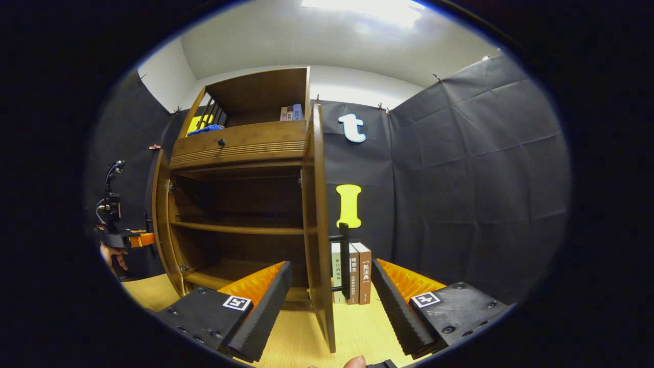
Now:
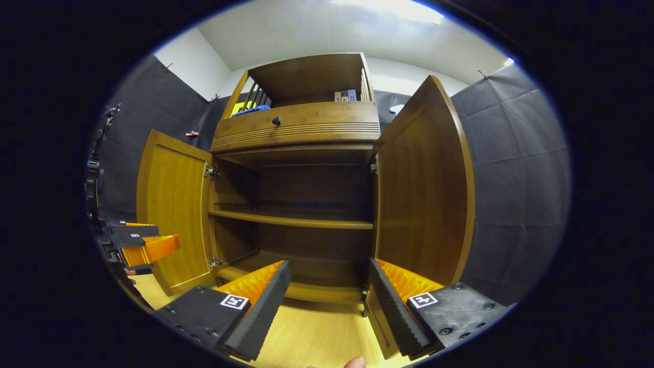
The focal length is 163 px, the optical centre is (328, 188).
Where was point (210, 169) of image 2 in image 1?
[170, 185]
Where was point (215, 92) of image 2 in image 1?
[178, 103]
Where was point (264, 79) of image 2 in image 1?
[219, 95]
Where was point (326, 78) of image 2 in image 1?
[274, 94]
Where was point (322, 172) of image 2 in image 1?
[269, 183]
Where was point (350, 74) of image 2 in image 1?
[296, 89]
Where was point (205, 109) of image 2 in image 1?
[167, 121]
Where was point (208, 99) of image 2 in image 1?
[171, 111]
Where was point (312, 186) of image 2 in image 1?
[261, 197]
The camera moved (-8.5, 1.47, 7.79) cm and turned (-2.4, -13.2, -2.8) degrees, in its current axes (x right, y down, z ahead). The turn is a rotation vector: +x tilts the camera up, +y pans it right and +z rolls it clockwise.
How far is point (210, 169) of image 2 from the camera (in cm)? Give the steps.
Match in image 1: (170, 185)
Lens distortion: too large to triangulate
Estimated depth ≈ 47.1 cm
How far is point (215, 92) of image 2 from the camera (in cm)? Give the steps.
Match in image 1: (178, 103)
Lens distortion: too large to triangulate
Estimated depth ≈ 102.7 cm
